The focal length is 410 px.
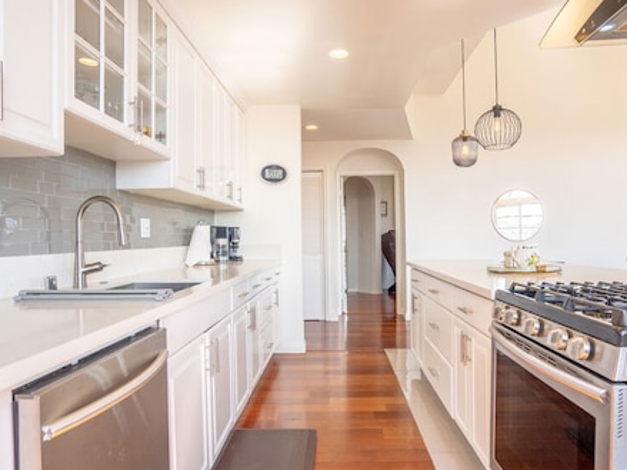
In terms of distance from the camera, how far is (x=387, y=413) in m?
2.56

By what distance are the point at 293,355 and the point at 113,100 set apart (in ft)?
9.35

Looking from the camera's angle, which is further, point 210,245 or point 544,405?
point 210,245

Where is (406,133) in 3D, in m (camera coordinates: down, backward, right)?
(-1.32, -5.35, 1.22)

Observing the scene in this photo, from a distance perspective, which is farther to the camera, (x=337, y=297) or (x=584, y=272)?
(x=337, y=297)

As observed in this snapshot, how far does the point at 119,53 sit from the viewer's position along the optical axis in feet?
5.88

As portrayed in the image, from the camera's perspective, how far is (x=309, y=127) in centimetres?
501

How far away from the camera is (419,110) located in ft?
18.5

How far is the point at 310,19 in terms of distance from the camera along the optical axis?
2.44 meters

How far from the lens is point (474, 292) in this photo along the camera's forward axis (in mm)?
1737

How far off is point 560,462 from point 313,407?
5.98 feet

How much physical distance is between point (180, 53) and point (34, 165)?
3.65ft

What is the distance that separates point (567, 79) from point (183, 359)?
20.8ft

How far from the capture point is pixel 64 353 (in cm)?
87

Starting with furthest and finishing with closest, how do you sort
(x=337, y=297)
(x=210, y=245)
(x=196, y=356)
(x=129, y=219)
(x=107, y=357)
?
1. (x=337, y=297)
2. (x=210, y=245)
3. (x=129, y=219)
4. (x=196, y=356)
5. (x=107, y=357)

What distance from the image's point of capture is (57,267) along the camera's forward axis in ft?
5.73

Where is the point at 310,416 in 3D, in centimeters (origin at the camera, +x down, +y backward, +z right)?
(113, -256, -1)

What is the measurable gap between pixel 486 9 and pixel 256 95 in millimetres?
2075

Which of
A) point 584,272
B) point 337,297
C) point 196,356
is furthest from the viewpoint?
point 337,297

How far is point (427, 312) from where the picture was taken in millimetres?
2729

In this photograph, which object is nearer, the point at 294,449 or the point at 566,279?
the point at 566,279

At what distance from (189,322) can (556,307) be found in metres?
1.26

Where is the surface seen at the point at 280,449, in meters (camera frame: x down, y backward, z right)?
(1.13, -2.17, -0.17)
